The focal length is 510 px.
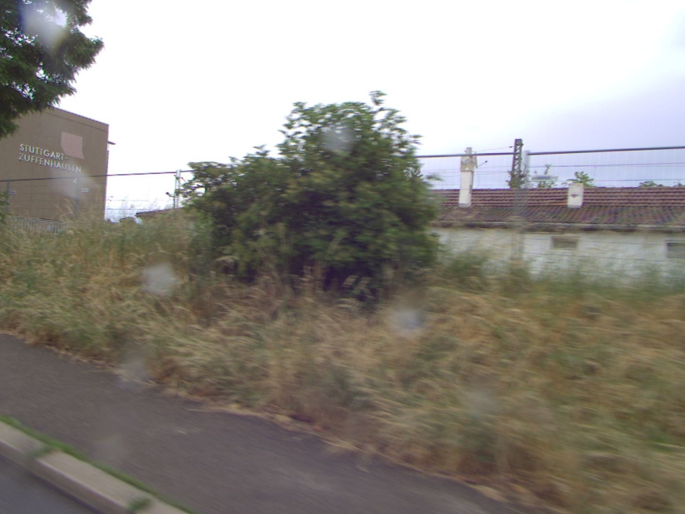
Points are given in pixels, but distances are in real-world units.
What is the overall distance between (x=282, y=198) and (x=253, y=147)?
731 millimetres

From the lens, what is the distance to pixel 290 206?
265 inches

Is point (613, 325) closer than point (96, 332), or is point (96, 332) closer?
point (613, 325)

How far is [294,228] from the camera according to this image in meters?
6.96

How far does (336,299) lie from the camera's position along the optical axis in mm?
6440

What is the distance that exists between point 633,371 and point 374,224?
10.5ft

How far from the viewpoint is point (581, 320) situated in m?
5.28

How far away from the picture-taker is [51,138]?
1478 inches

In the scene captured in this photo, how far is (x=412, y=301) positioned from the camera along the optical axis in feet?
20.6

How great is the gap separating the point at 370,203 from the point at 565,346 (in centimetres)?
271

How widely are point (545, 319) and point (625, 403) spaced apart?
4.47 ft

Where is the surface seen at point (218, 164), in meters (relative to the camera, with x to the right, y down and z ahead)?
(-1.83, -1.30, 7.43)

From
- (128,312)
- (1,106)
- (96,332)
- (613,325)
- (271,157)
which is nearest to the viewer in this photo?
(613,325)

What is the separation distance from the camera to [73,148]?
39122 millimetres

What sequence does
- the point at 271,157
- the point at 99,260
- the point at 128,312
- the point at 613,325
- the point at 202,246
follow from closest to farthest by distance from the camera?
1. the point at 613,325
2. the point at 128,312
3. the point at 271,157
4. the point at 202,246
5. the point at 99,260

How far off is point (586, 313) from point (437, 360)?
1.49 metres

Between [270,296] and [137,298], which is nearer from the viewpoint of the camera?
[270,296]

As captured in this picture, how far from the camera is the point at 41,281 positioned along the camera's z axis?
275 inches

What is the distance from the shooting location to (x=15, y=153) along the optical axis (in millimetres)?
35317

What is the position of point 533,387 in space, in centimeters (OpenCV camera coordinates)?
(154, 102, 418)

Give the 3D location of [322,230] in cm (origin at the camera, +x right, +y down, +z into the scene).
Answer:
(-26, -31, 641)

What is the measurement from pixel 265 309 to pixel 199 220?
3.23 m

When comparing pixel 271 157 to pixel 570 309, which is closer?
pixel 570 309
